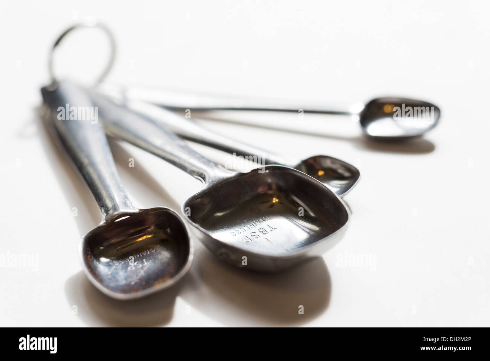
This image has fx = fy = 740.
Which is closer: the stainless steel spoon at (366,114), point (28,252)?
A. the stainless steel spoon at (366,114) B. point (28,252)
B
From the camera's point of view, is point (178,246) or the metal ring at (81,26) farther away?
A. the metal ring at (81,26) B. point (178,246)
A
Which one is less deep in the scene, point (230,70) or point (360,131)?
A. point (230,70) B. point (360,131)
B
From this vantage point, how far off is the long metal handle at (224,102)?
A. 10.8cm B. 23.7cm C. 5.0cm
B
